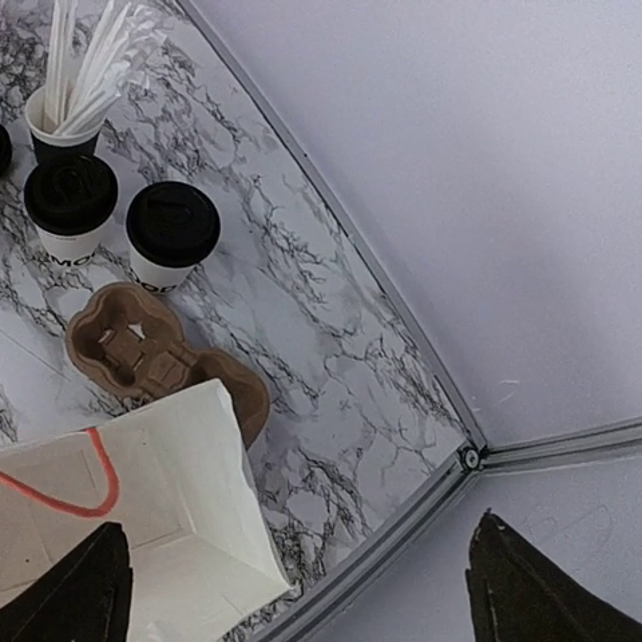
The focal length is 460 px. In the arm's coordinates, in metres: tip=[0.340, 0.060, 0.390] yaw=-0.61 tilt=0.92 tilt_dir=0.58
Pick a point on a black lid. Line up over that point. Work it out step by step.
Black lid: pixel (171, 220)
Where the gripper would land: (131, 500)
Gap right in the image ≈ 0.001 m
Gap up in the image ≈ 0.245 m
Image right, in the arm's axes = (cos(yaw), sin(yaw)) = (cos(-0.61), sin(-0.61)) = (0.820, -0.573)
Image up, in the arm's axes = (-sin(yaw), cos(yaw)) = (0.573, 0.820)
Move = gap right × image right + gap up × image up = 0.001 × (0.820, -0.573) + 0.245 × (0.573, 0.820) = (0.141, 0.200) m
Goal = tip + move = (0.340, 0.060) + (0.141, 0.200) = (0.481, 0.260) m
Distance to move = √(0.141² + 0.200²) = 0.245 m
Lined up before the move (within 0.02 m)? 0.245 ≥ 0.02, so no
